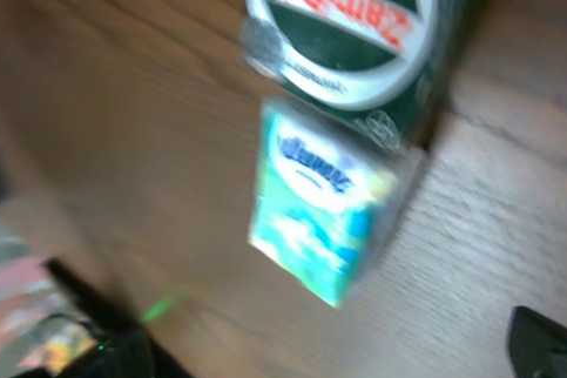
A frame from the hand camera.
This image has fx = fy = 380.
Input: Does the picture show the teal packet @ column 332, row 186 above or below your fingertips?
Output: The teal packet @ column 332, row 186 appears above the fingertips in the picture.
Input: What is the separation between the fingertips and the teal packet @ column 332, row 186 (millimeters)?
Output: 51 millimeters, roughly.
